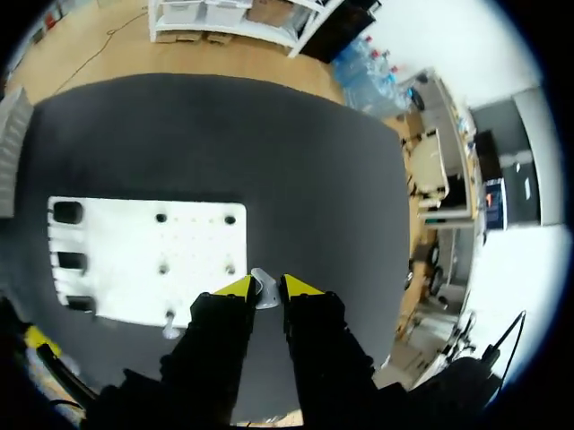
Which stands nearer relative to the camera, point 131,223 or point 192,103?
point 131,223

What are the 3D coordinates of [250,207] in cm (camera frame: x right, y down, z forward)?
(-3.0, -0.2, 22.8)

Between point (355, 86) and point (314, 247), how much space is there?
4.936 feet

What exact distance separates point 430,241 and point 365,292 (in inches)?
88.75

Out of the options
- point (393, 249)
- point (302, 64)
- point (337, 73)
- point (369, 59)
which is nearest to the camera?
point (393, 249)

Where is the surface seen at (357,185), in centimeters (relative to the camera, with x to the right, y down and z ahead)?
(13.8, -3.9, 29.6)

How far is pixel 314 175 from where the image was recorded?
0.26 metres

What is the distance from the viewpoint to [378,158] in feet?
1.07

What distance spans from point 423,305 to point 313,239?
97.05 inches

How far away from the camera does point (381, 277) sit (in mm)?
317

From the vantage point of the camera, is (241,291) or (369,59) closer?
(241,291)

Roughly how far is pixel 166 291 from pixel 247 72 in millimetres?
1332

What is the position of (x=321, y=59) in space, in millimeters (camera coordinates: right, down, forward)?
(406, -1315, 1246)

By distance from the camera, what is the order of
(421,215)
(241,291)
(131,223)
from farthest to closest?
1. (421,215)
2. (131,223)
3. (241,291)

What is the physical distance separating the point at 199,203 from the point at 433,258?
6.480 ft

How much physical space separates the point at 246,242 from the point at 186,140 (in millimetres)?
145

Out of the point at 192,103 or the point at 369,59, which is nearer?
the point at 192,103

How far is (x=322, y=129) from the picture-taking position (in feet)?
0.91

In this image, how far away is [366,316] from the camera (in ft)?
0.99

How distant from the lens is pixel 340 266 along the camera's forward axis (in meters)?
0.28

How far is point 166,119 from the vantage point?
19.2 cm

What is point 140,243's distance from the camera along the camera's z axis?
0.571ft

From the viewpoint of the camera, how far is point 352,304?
0.28 meters
